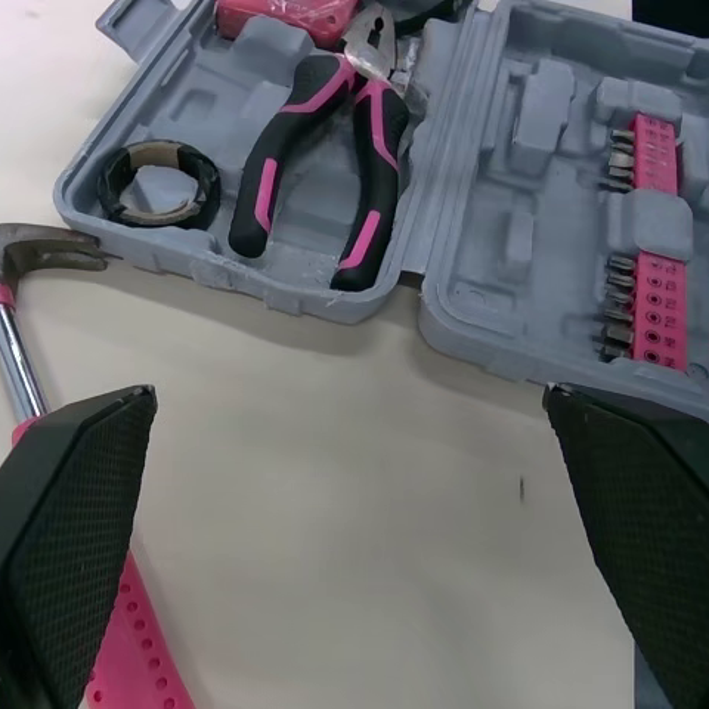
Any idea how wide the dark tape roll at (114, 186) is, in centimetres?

approx. 4.2 centimetres

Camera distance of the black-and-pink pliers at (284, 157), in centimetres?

approx. 21.0 centimetres

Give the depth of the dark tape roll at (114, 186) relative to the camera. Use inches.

approx. 8.1 inches

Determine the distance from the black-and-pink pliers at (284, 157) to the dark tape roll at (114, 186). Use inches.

approx. 2.4 inches

